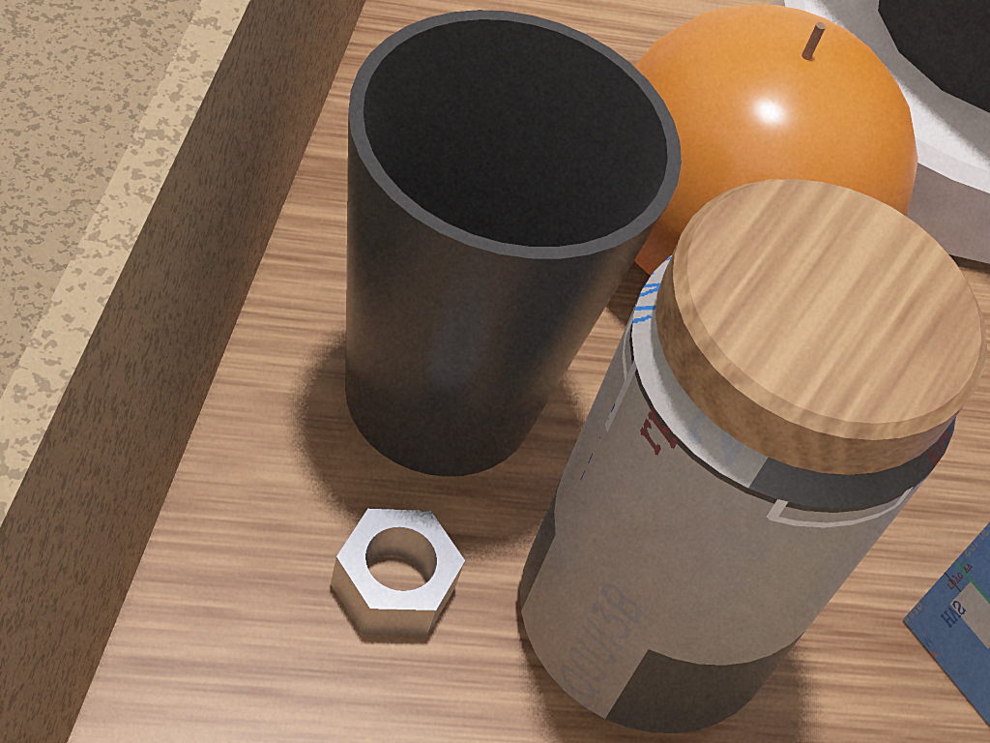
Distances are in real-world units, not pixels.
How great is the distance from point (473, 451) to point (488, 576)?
0.099 feet

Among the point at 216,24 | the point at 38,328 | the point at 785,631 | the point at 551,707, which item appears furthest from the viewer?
the point at 551,707

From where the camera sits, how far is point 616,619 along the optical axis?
0.319m

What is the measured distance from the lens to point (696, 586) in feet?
0.975

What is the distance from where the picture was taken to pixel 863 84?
387 millimetres

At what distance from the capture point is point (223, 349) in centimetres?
39.2

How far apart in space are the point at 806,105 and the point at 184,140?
169mm

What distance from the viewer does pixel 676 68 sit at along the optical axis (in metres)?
0.390

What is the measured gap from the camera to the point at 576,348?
35.2 cm

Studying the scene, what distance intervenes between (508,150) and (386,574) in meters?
0.104

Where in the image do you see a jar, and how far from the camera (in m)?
(746, 449), 0.269 m

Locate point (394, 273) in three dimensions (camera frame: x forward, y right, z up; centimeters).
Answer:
(32.1, -2.1, 2.0)

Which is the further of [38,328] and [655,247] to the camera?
[655,247]

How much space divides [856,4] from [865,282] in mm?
221

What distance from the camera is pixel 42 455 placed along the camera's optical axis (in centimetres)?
23.6

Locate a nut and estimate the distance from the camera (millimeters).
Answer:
(407, 543), 365 millimeters

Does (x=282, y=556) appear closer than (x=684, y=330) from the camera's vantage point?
No

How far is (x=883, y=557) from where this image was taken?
0.397m

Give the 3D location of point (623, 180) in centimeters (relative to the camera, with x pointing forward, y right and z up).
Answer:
(34.7, 2.9, 4.3)
